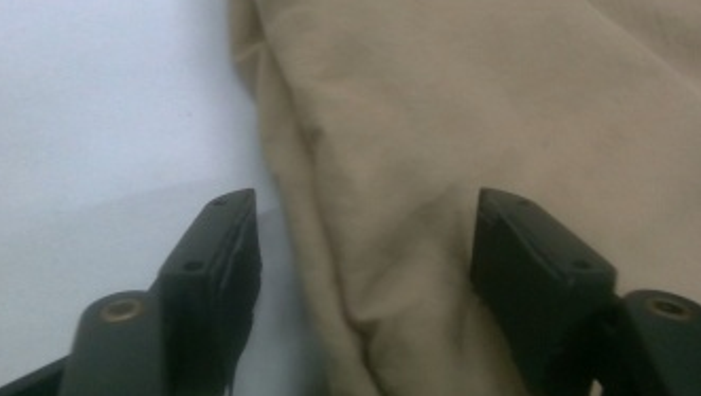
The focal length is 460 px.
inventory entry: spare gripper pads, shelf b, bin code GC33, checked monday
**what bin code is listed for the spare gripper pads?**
bin code GC33

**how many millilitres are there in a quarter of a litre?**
there are 250 millilitres in a quarter of a litre.

**quick q: the surface at x=293, y=217 farther from cam than the surface at x=439, y=56? Yes or no?**
no

**how far away is the surface at x=329, y=185 from the camera in this shot
(in mm)**
approximately 96 mm

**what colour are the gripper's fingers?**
the gripper's fingers are dark grey.

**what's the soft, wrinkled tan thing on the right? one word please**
cloth

**Checking: how far is the tan cloth at pixel x=530, y=81 from my camera right now, in mm?**
approximately 127 mm

**depth of the surface at x=297, y=138
(in mm)**
approximately 102 mm

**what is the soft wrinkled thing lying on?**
it's lying on a smooth white surface.

